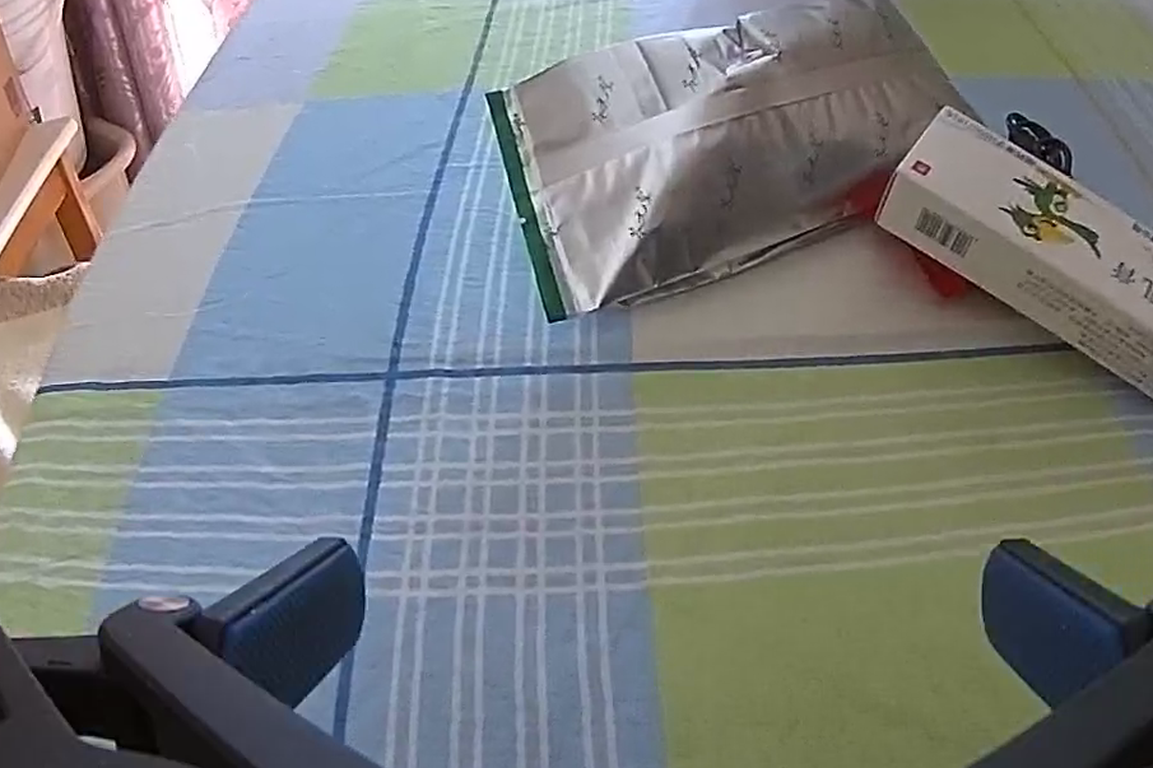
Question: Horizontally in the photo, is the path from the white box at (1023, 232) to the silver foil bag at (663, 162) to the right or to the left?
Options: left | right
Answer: left

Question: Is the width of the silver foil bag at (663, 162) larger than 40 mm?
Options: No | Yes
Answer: Yes

